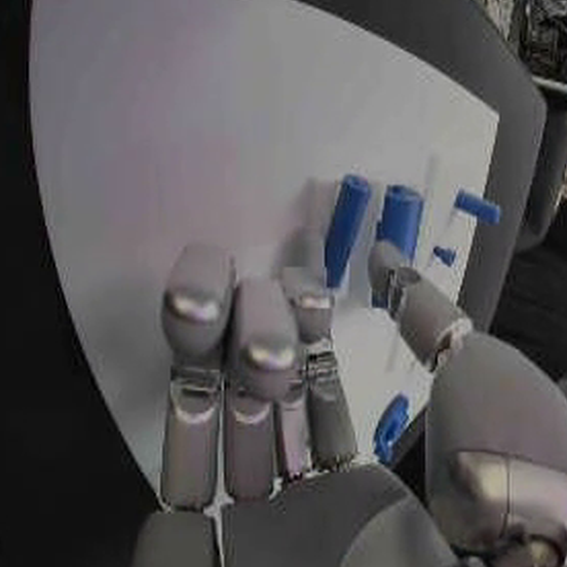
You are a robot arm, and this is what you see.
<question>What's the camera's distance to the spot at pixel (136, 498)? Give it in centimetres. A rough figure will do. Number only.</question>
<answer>13</answer>
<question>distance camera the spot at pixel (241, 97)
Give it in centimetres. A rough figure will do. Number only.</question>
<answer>10</answer>
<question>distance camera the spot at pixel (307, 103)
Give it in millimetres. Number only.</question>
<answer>119</answer>
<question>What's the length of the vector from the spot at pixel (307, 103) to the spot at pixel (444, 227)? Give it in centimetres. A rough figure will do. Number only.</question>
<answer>18</answer>
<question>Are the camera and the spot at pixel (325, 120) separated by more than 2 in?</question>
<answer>yes</answer>
